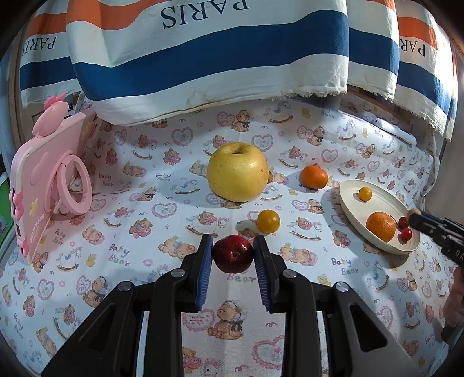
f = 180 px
Teleop here, how wide is the big yellow apple so I can set the jaws?
Answer: The big yellow apple is approximately 8.4 cm in width.
How far does the small yellow fruit seen at (268, 221) lie from the point of view of this shot?
Answer: Along the camera's viewing axis, the small yellow fruit seen at (268, 221) is 19.9 cm out.
Estimate the distance from the camera to the big yellow apple.
Answer: The big yellow apple sits 21.3 cm from the camera.
The dark red fruit seen at (233, 253) is how far from the camera?
Answer: From the lens, the dark red fruit seen at (233, 253) is about 10.8 cm away.
